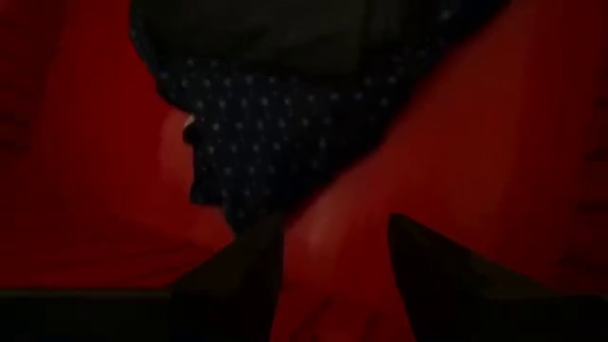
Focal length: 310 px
From where the picture was taken, the spot at (270, 280) is about 9 cm away.
Between the spot at (266, 278) and the spot at (199, 280), the one closer to the camera is the spot at (199, 280).
The spot at (432, 248) lies at roughly 8 cm from the camera.
From where the picture was taken, the spot at (483, 275) is about 6 cm away.
Checking the spot at (324, 194) against the spot at (271, 223), the farther from the camera turns out to be the spot at (324, 194).
The distance of the spot at (324, 194) from the spot at (199, 280) is about 16 cm.
The vector from the spot at (266, 278) to the spot at (271, 223) has a length of 2 cm.
